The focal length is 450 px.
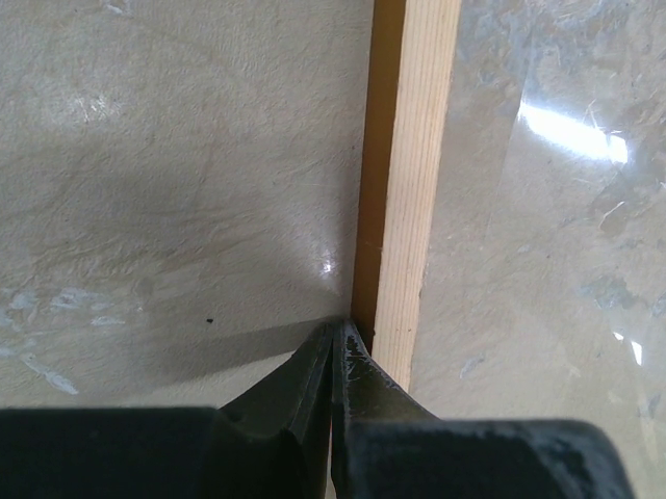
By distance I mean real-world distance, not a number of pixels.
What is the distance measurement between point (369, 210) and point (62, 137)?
0.081 m

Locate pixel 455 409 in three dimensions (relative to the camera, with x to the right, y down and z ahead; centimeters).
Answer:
(5.2, 6.7, 18.4)

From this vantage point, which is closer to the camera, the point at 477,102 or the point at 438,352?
the point at 477,102

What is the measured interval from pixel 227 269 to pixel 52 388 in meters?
0.059

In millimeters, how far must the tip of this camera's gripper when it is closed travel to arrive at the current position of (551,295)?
94

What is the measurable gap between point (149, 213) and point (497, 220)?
11.3 centimetres

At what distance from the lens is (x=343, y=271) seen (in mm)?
145

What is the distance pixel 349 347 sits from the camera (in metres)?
0.113

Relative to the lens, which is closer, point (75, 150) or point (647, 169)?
point (75, 150)

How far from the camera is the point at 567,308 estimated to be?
0.183 metres

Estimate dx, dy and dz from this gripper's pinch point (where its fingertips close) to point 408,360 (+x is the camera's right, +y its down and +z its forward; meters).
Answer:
(0.026, 0.014, 0.012)

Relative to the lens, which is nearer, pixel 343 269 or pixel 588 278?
pixel 343 269

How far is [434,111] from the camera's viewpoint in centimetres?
12.7

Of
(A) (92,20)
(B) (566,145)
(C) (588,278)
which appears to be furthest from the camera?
(C) (588,278)

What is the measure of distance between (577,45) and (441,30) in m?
0.054

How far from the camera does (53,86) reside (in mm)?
106

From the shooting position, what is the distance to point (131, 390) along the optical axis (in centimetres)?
13.8

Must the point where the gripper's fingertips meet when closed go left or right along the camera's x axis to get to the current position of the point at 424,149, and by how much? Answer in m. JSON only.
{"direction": "right", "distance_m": 0.026}

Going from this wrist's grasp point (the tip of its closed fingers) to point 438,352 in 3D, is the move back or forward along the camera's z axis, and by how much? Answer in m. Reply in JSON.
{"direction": "forward", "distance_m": 0.022}

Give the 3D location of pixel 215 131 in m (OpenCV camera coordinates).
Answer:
(-0.030, -0.031, 0.119)

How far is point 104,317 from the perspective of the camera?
0.420 feet

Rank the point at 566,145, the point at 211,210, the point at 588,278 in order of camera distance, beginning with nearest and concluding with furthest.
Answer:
1. the point at 211,210
2. the point at 566,145
3. the point at 588,278

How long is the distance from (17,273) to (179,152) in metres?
0.051

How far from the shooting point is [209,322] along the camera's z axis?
13.8 cm

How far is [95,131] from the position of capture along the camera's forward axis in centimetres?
11.1

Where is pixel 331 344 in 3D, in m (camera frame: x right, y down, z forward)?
(0.000, 0.025, 0.118)

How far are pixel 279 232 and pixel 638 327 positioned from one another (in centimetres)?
18.1
